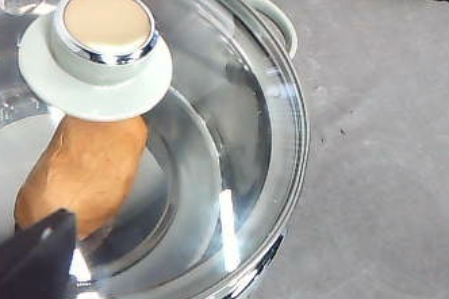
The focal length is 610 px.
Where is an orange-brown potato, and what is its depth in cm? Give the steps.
Pixel: (84, 172)
Endpoints: (45, 150), (123, 198)
Size in the image = √((123 - 45)² + (198 - 150)²) = 92 px
Actual size ≈ 5.0 cm
Distance from the camera = focal length · actual size / size in the image = 610 · 5.0 / 92 = 33.2 cm
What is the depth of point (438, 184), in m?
0.56
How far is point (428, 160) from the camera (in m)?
0.57
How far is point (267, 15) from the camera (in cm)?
43.3
